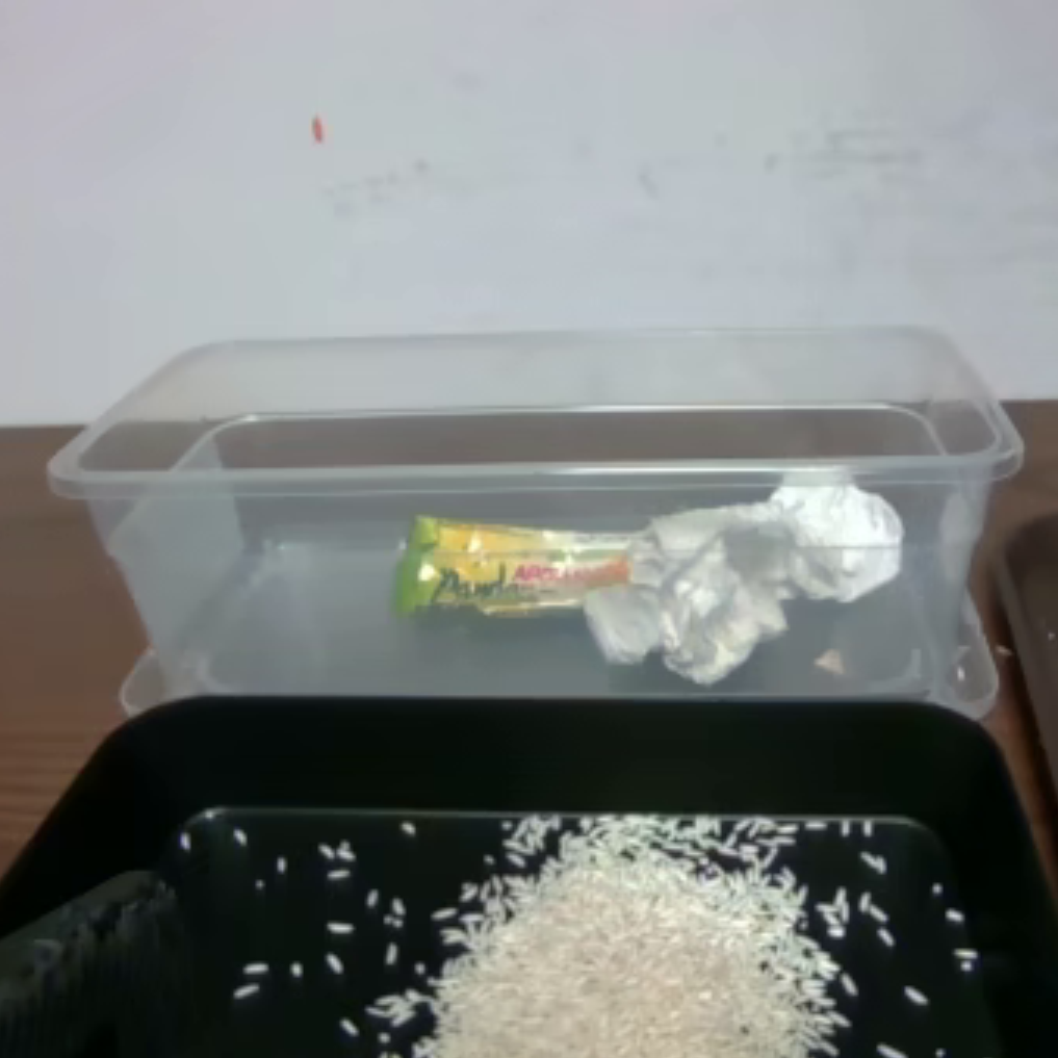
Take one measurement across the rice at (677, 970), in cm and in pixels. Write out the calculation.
Real span ≈ 10.8 cm
Edges: (444, 970), (837, 970)
Span in pixels = 837 - 444 = 393 px
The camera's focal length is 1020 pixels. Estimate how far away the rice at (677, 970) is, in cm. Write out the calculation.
Depth = focal length * real span / span in pixels = 1020 * 10.8 / 393 = 28.0 cm
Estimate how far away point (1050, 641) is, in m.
0.403
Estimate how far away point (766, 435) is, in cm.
42.7
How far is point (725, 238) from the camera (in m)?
0.567
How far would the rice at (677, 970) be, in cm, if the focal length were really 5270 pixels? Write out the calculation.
Depth = focal length * real span / span in pixels = 5270 * 10.8 / 393 = 144.8 cm
